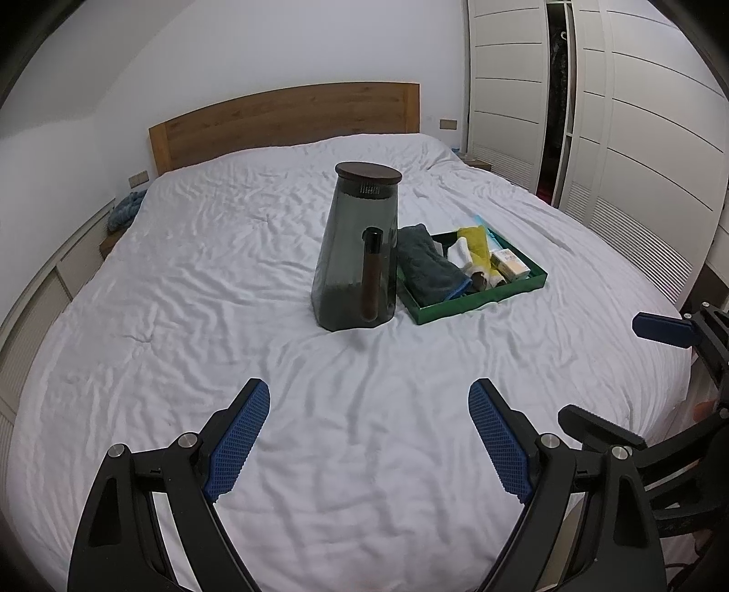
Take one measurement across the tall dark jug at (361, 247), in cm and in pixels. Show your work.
Physical size ≈ 10.7 cm
Edge pixels: (321, 245), (396, 249)
Size in the image = √((396 - 321)² + (249 - 245)²) = 75 px
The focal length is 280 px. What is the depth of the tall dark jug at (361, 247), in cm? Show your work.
Depth = focal length · physical size / size in the image = 280 · 10.7 / 75 = 39.9 cm
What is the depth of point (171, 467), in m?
0.063
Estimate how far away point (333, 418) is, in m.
0.318
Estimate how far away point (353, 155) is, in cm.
125.4
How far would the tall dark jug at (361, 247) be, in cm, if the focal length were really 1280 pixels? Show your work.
Depth = focal length · physical size / size in the image = 1280 · 10.7 / 75 = 182.6 cm
